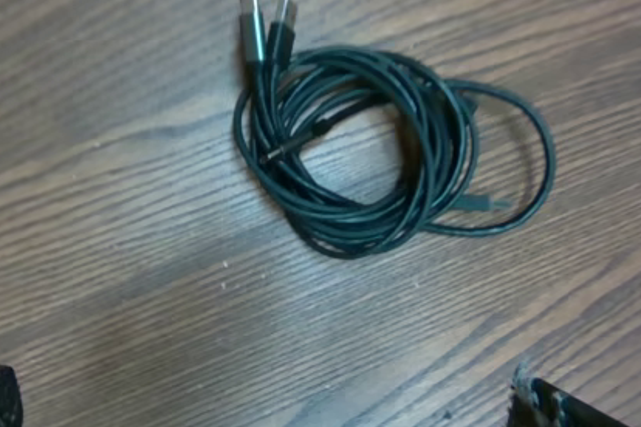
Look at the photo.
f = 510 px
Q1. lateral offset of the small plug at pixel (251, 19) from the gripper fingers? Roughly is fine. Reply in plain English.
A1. For the fingers to line up with the small plug at pixel (251, 19), the hand should shift 1 centimetre left.

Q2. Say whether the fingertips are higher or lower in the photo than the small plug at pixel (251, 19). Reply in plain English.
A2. The fingertips are lower in the photo.

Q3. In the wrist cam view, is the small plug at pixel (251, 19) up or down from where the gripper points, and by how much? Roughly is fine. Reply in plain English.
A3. The vertical component of the small plug at pixel (251, 19)'s offset from the gripper axis, in the wrist image, is 5 centimetres up.

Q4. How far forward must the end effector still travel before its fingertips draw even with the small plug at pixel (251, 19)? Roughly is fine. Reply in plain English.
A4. The along-axis distance from the fingertips to the small plug at pixel (251, 19) works out to 16 centimetres.

